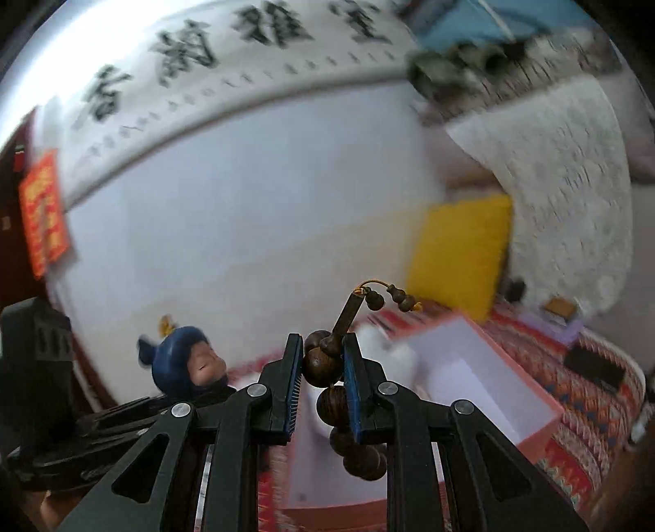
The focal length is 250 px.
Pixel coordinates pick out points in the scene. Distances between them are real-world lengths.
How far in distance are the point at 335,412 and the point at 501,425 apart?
37.6 centimetres

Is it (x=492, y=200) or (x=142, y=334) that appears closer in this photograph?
(x=492, y=200)

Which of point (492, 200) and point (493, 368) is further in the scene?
point (492, 200)

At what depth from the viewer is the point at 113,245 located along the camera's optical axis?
66.6cm

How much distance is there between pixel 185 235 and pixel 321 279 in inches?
18.96

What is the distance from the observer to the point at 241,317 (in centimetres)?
81.2

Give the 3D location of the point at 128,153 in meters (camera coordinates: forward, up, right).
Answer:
(0.612, 0.443, -0.689)

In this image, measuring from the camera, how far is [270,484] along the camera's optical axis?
0.313 metres

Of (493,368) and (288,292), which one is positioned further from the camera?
(288,292)

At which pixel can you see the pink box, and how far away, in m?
[488,378], 0.346 m

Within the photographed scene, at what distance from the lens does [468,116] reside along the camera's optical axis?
0.577 meters

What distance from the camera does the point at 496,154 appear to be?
1.693 feet

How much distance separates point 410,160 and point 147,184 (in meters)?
0.959

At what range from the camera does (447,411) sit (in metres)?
0.066

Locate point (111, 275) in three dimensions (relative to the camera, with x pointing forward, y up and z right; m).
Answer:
(0.681, 0.006, -0.775)

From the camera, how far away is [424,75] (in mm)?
607

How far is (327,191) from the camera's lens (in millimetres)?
797

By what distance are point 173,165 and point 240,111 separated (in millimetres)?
288
